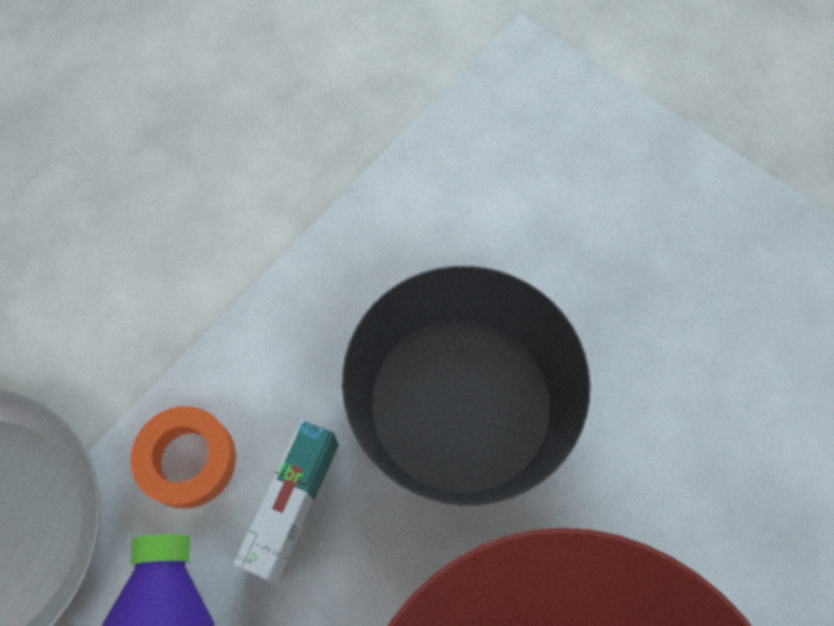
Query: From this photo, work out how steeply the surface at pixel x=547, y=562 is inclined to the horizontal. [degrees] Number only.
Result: 60
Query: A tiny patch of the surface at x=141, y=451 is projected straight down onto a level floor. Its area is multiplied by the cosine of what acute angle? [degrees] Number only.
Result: 0
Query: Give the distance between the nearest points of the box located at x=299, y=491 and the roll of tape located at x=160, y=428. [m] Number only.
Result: 0.030
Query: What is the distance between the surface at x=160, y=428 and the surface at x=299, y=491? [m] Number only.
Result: 0.093
